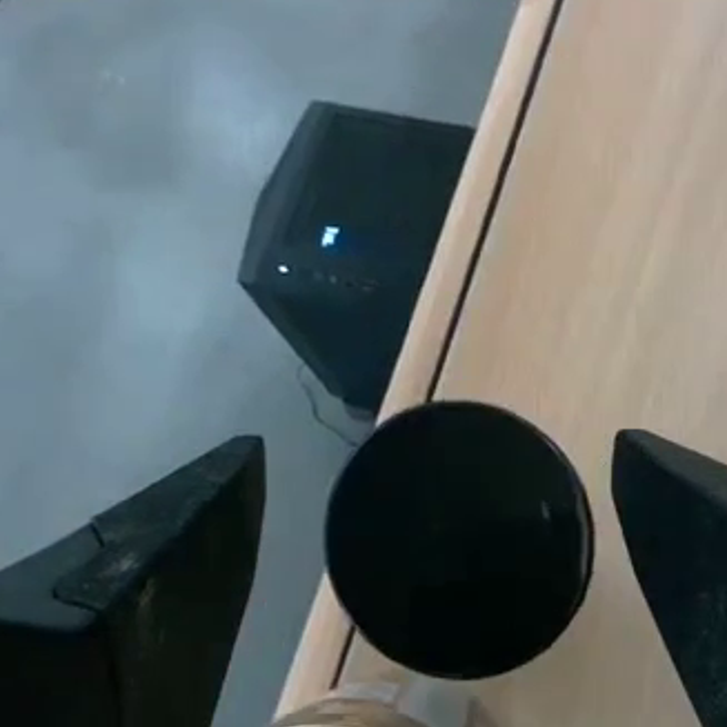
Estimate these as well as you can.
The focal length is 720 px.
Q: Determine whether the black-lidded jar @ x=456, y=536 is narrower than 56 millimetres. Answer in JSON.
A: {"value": true}
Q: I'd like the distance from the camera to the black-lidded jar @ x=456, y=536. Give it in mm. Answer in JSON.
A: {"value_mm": 115}
